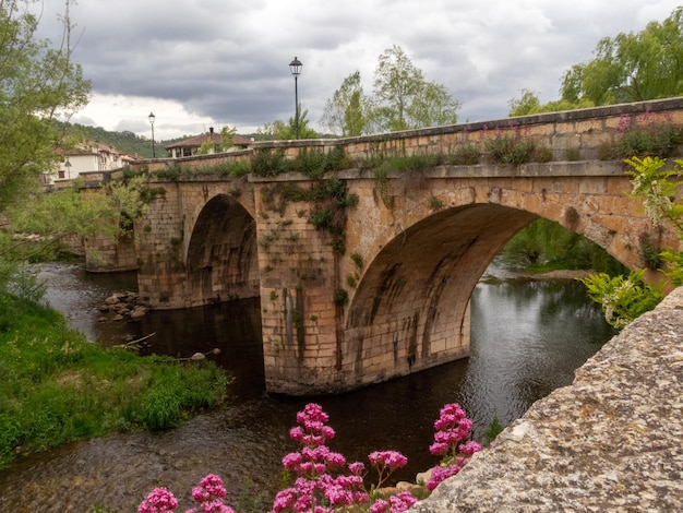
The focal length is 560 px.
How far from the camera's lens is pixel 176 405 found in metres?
13.3

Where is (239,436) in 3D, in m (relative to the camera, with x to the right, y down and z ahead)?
(-2.28, 4.02, 12.49)

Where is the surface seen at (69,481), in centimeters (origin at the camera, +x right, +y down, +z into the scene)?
(-517, 428, 1060)

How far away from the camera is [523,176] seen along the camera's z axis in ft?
29.8

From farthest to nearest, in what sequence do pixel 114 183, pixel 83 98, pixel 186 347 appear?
pixel 114 183, pixel 186 347, pixel 83 98

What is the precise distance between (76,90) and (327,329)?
824cm

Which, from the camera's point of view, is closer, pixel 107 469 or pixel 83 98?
pixel 107 469

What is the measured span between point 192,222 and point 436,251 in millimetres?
12330

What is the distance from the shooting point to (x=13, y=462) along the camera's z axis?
11.2 metres

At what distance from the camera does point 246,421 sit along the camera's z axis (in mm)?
13180

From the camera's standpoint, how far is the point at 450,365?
1681cm

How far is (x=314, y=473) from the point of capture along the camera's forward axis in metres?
4.74

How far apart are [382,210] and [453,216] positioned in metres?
1.58

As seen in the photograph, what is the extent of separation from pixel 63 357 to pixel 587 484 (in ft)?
53.4

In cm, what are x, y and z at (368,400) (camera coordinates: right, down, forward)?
(68, 366, 1426)

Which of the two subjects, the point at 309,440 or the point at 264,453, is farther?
the point at 264,453

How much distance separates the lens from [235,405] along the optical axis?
46.4 feet

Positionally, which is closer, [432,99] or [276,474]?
[276,474]

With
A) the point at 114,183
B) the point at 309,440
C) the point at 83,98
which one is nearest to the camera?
the point at 309,440

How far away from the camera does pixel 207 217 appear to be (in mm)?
23078

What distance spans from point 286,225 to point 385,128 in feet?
44.7

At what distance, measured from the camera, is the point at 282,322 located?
14.0m

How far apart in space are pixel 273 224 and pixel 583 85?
1389cm
